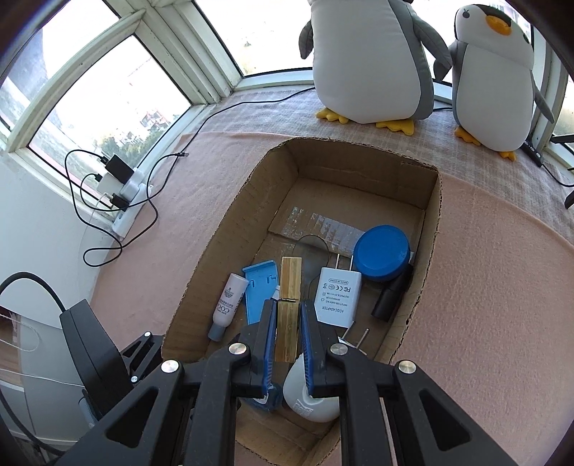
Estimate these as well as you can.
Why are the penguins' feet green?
The penguins' feet are yellow-orange, not green.
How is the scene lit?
Bright daylight from the windows
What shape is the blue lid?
Round
Estimate how far from the lens the open cardboard box at pixel x=432, y=229 is. No need to be exact.
about 135 mm
How far does the spot at pixel x=288, y=297 lie from the point of view of this shot? No need to be exact.
about 117 mm
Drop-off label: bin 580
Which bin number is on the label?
Bin 580
